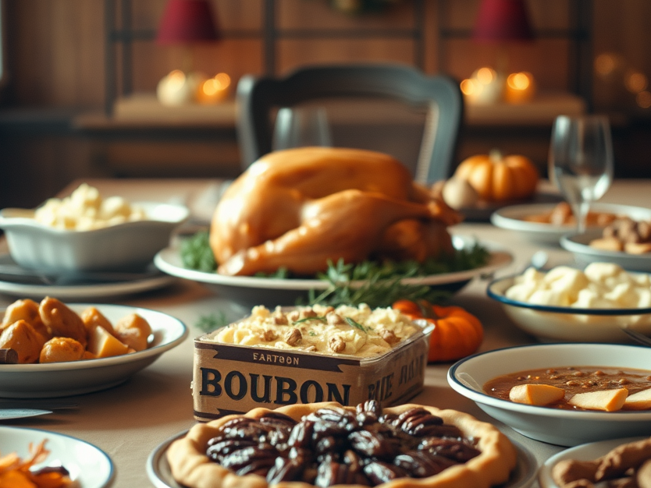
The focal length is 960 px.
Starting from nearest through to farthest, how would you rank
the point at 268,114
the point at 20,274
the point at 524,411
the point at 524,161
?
the point at 524,411, the point at 20,274, the point at 524,161, the point at 268,114

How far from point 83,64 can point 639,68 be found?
2.94m

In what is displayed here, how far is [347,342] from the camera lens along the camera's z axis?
33.3 inches

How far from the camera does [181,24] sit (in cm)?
452

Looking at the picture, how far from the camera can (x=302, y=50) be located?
16.6 ft

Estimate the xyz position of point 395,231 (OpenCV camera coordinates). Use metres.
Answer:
(0.09, -0.02, 1.29)

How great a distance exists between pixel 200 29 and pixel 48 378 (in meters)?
3.84

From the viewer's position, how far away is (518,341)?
1.18 metres

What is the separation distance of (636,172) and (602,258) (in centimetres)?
375

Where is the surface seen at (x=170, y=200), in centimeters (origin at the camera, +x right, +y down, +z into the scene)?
(-37, -10, 231)

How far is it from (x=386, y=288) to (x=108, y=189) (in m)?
1.53

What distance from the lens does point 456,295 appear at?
1.40 meters

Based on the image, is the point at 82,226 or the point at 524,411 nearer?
the point at 524,411

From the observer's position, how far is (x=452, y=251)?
135 cm

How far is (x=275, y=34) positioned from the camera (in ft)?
16.0

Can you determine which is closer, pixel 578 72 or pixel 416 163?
pixel 416 163

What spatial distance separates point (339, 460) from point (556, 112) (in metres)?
4.00

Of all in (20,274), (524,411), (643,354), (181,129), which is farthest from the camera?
(181,129)

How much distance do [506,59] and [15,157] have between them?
8.50 ft

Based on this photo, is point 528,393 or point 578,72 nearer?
point 528,393

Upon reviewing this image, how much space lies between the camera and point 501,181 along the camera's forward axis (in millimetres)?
2115

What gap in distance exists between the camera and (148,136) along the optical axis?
14.9ft

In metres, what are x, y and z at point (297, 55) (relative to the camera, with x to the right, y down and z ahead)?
(-0.15, -1.00, 5.07)
